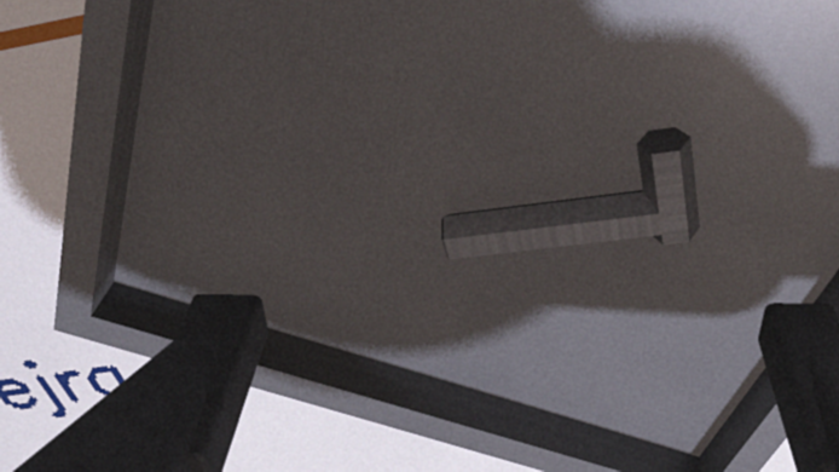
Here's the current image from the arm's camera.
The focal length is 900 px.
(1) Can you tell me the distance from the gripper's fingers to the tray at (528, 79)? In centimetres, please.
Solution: Approximately 3.3 cm
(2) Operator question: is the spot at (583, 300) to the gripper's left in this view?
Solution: No
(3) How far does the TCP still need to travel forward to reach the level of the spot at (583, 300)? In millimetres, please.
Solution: Approximately 15 mm
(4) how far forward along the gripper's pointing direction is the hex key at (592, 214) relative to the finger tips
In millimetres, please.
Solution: Approximately 10 mm
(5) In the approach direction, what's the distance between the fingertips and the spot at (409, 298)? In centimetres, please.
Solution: Approximately 1.6 cm
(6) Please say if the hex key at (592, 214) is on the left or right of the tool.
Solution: Right
